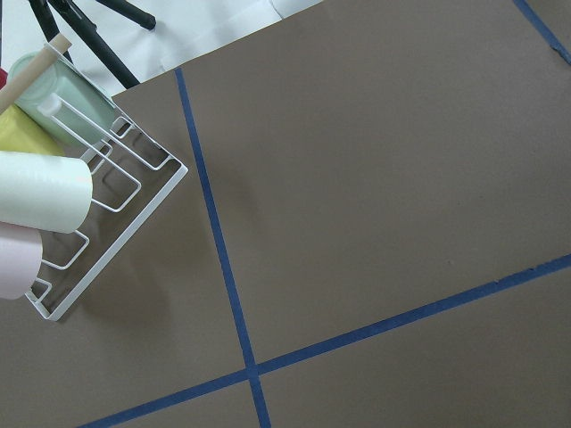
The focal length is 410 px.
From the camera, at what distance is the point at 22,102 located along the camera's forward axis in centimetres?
36.5

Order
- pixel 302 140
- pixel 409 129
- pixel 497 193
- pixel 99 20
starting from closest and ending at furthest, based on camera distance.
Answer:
pixel 497 193
pixel 409 129
pixel 302 140
pixel 99 20

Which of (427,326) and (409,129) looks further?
(409,129)

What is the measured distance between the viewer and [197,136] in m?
0.499

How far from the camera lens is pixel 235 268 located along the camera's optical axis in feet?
1.399

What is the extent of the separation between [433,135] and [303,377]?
0.269 metres

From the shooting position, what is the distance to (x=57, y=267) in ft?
1.488

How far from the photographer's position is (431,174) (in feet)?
1.346

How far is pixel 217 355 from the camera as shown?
1.312 ft

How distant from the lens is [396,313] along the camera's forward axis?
0.373 meters

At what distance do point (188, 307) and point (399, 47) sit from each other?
1.211ft

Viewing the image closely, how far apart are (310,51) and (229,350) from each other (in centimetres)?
35.5

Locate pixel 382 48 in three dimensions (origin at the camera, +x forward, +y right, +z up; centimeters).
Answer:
(47.8, 11.1, 19.3)

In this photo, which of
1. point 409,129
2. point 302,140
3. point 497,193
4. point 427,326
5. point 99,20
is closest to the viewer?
point 427,326

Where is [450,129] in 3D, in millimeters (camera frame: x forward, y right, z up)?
(422, 167, 88)

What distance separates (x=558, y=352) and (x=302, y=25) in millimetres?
443

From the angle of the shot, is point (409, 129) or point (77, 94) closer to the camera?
point (77, 94)

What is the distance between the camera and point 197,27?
0.712m

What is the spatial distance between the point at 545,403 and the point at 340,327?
0.169 meters

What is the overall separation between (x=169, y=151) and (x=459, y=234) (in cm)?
33.7

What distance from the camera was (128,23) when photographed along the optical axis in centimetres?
75.8

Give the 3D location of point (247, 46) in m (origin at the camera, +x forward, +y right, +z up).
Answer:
(0.529, -0.049, 0.216)

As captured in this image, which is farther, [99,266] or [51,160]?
[99,266]
